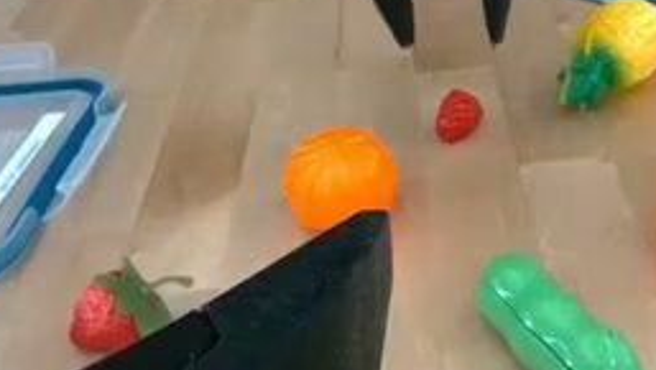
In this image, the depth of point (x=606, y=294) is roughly 13.1 inches.
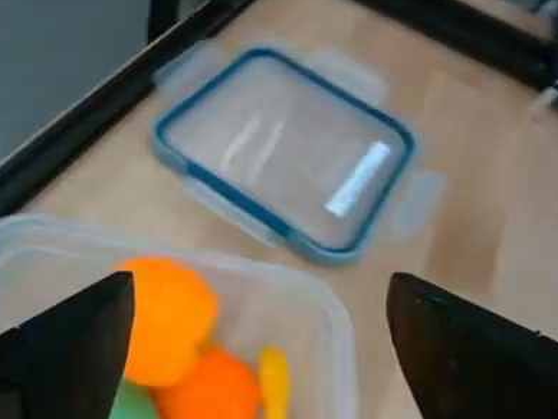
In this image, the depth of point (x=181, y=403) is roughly 7.9 inches.
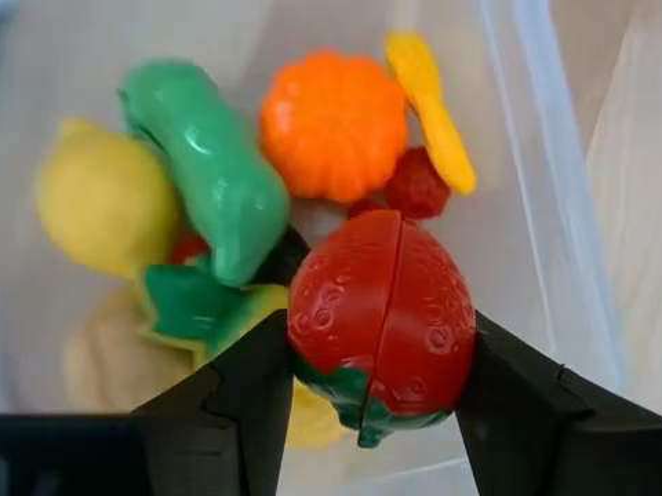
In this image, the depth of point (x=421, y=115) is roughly 6.0 inches.
